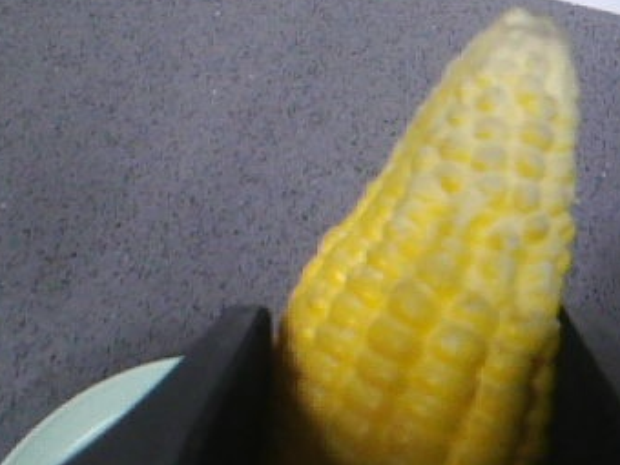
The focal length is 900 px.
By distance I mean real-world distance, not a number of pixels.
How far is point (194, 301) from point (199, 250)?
0.102ft

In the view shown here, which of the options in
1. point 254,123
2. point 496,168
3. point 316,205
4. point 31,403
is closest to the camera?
point 496,168

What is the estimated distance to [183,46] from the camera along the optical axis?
591 mm

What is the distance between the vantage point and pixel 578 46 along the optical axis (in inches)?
22.00

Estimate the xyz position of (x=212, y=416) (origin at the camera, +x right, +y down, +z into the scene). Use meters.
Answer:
(-0.009, 0.018, 0.091)

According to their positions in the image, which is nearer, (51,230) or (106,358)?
(106,358)

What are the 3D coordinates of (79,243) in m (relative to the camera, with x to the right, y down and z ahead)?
(-0.126, 0.005, 0.517)

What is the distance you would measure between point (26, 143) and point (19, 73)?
0.060 meters

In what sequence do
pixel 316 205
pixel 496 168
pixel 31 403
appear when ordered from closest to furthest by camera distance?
pixel 496 168
pixel 31 403
pixel 316 205

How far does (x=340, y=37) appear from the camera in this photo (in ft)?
1.910

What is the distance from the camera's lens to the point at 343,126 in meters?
0.542

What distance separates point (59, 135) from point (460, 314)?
49.7cm

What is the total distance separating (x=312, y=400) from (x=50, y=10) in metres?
0.574

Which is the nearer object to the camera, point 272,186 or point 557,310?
point 557,310

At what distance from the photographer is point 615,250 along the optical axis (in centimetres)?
47.8

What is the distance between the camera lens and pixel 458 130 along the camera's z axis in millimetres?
103

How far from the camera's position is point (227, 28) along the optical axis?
23.47 inches

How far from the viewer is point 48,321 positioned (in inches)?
19.37

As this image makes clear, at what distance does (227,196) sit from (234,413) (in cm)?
43.1

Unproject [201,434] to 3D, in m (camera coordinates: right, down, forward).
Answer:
(-0.010, 0.019, 0.087)

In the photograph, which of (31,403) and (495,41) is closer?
(495,41)

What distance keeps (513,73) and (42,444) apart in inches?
14.83

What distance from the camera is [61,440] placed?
43.6cm
